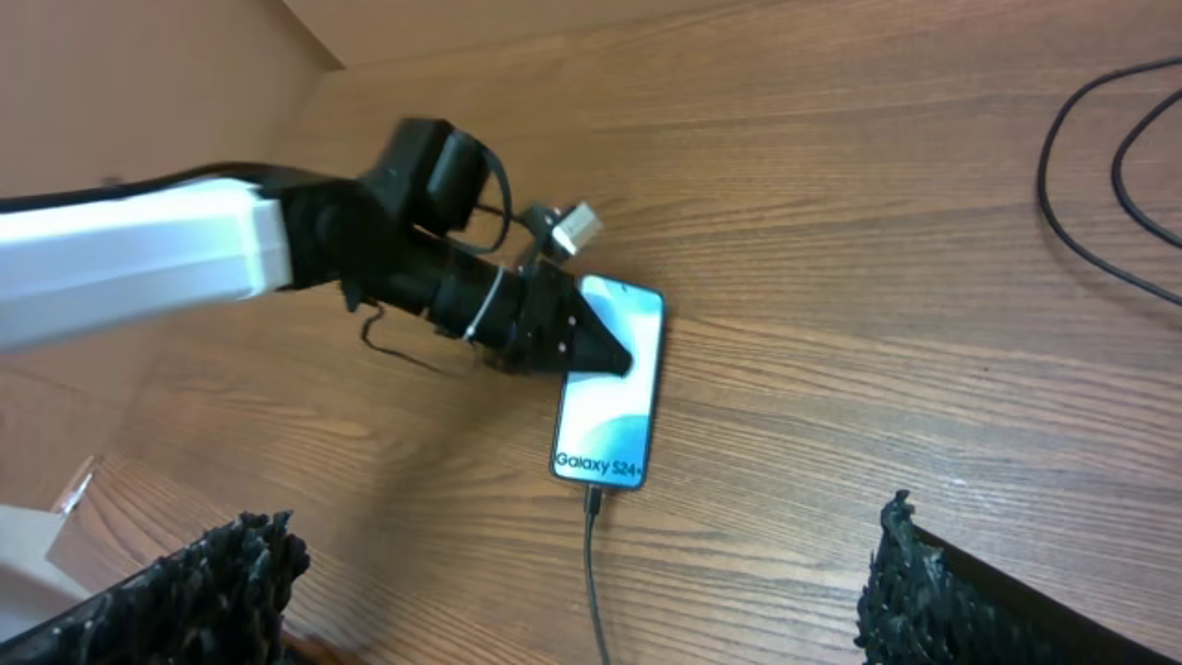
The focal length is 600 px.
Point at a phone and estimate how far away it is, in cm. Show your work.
Position in the image: (610, 403)
Opposite edges: (596, 482), (627, 285)
Size in pixels = sqrt((627 - 596)^2 + (482 - 285)^2) = 199 px
True size: about 15.7 cm
Distance = focal length * true size / size in pixels = 600 * 15.7 / 199 = 47.3 cm
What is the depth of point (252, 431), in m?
0.690
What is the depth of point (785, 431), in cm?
43.4
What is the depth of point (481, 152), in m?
0.407
